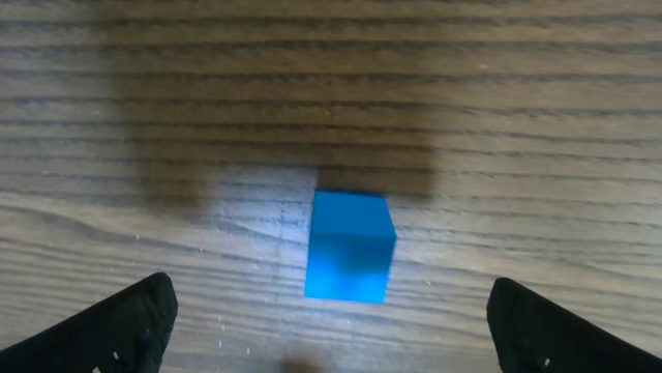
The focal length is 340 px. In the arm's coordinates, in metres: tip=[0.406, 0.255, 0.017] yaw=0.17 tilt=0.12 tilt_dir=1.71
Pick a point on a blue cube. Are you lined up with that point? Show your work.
Blue cube: pixel (350, 247)
Where the gripper would land: (330, 282)
Gap right in the image ≈ 0.006 m
Gap up in the image ≈ 0.012 m
Image right, in the arm's axes = (cos(yaw), sin(yaw)) = (cos(0.17), sin(0.17)) = (0.986, 0.169)
Image up, in the arm's axes = (-sin(yaw), cos(yaw)) = (-0.169, 0.986)
Move = gap right × image right + gap up × image up = 0.006 × (0.986, 0.169) + 0.012 × (-0.169, 0.986) = (0.004, 0.013) m
Goal = tip + move = (0.406, 0.255) + (0.004, 0.013) = (0.410, 0.268) m
Distance to move = √(0.004² + 0.013²) = 0.014 m
Lined up (within 0.02 m)? 0.014 < 0.02, so yes
